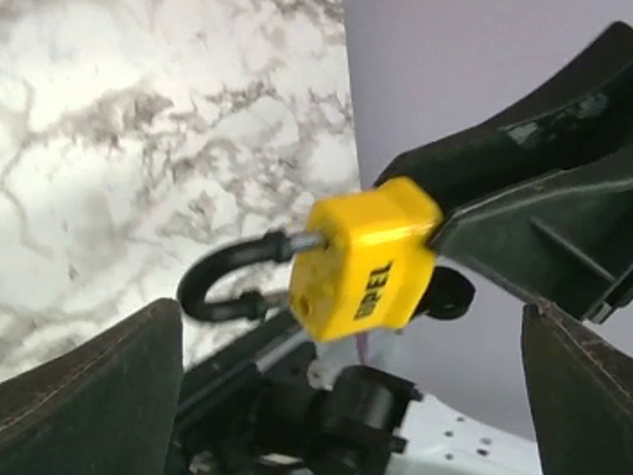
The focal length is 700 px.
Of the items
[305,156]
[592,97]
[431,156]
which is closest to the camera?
[431,156]

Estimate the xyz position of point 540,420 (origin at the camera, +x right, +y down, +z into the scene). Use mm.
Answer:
(41, 34, 127)

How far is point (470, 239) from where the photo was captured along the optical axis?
20.9 cm

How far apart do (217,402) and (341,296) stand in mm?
418

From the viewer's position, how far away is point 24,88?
438mm

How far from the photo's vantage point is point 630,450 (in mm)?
81

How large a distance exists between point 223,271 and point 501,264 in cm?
9.1

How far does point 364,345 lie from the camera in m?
0.825

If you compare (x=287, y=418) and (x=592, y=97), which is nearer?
(x=592, y=97)

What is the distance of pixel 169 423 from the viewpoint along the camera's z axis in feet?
0.453

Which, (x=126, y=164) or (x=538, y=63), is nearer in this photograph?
(x=126, y=164)

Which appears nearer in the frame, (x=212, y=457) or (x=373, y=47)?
(x=212, y=457)

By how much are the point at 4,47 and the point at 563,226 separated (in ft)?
1.143

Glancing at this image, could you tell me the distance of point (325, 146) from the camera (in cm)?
75.1

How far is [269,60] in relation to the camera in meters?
0.657

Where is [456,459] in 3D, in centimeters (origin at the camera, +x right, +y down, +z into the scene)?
(10.8, 17.2, 53.8)

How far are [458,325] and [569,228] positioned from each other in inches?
25.54

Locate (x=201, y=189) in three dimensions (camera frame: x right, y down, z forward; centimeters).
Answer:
(-9.2, -4.0, 58.2)

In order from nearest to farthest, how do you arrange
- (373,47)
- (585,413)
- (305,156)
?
(585,413) → (305,156) → (373,47)

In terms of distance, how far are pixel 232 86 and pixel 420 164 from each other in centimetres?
41.2

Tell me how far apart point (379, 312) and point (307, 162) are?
0.512 metres

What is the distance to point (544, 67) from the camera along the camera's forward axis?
2.359 ft

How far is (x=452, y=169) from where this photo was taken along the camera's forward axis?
236 millimetres
